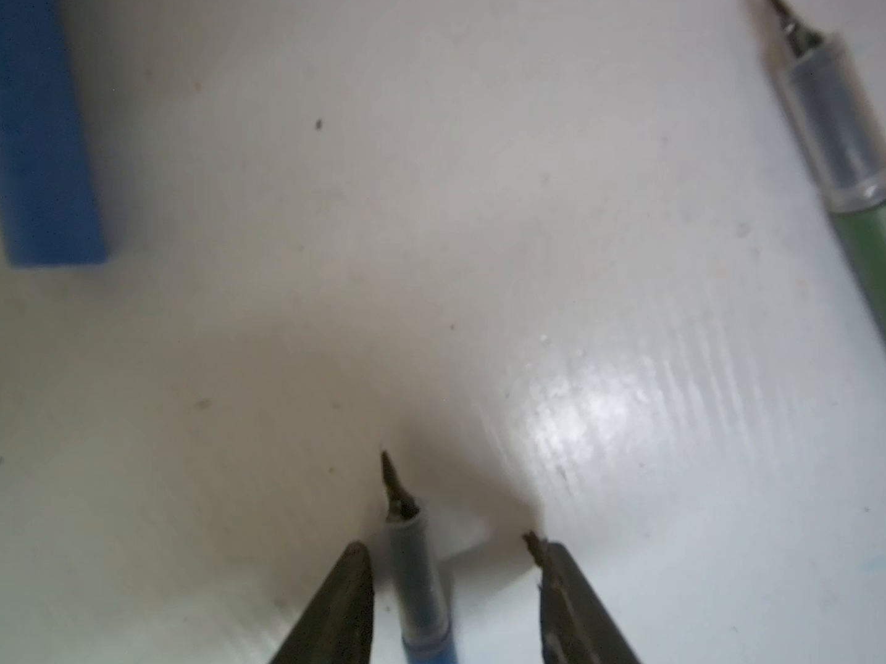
Operator: Dragging both straight at the camera, does the blue cap @ (x=16, y=116) reach it before the blue pen @ (x=421, y=603)?
A) no
B) yes
Robot: B) yes
Operator: If every pixel's x were replaced by width minus x, which side would the blue cap @ (x=16, y=116) land on, left or right?
A) right
B) left
Robot: A) right
Operator: Which of the blue cap @ (x=16, y=116) or the blue pen @ (x=421, y=603) would come nearer the other if slid rightward in the camera's view?
A) the blue pen
B) the blue cap
Robot: B) the blue cap
Operator: Relative to the blue pen @ (x=421, y=603), does the blue cap @ (x=16, y=116) belong to the foreground or the background of the shot?
A) the foreground
B) the background
Robot: A) the foreground
Operator: If you cropped rows off the bottom of the photo one at a time, which of the blue pen @ (x=421, y=603) or the blue cap @ (x=16, y=116) would disappear first?
A) the blue cap
B) the blue pen
Robot: B) the blue pen
